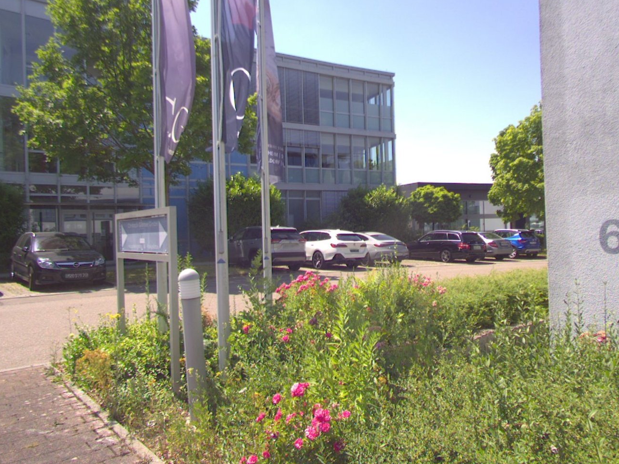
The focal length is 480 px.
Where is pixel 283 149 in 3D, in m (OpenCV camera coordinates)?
(-0.38, -1.20, 7.12)

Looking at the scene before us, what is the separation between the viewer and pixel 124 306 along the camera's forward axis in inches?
410

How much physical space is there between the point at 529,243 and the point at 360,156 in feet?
52.6

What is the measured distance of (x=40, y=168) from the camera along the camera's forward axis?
25.8 meters

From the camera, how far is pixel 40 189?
907 inches

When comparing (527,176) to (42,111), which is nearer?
(42,111)

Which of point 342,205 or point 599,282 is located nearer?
point 599,282

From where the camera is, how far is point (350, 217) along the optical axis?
2744 cm

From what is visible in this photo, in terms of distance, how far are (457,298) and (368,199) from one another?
61.8 feet

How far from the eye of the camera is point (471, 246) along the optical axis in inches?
844

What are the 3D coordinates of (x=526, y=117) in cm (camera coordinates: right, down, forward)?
(1226, -627, 2613)

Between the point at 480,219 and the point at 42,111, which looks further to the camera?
the point at 480,219

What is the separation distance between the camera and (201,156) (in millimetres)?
15198

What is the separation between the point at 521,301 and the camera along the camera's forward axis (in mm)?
9045

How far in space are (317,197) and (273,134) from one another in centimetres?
2317

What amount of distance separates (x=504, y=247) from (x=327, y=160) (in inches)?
648

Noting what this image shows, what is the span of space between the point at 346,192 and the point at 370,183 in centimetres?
209

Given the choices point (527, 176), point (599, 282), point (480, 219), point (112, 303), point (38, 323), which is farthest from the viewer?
point (480, 219)

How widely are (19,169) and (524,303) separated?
25.3 m

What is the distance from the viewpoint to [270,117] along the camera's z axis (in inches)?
271

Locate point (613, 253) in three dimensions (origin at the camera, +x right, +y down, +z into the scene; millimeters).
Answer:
(3558, 245, 5393)

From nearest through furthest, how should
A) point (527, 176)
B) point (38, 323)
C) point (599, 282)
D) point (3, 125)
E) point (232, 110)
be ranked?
point (232, 110)
point (599, 282)
point (38, 323)
point (3, 125)
point (527, 176)

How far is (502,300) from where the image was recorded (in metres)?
8.73
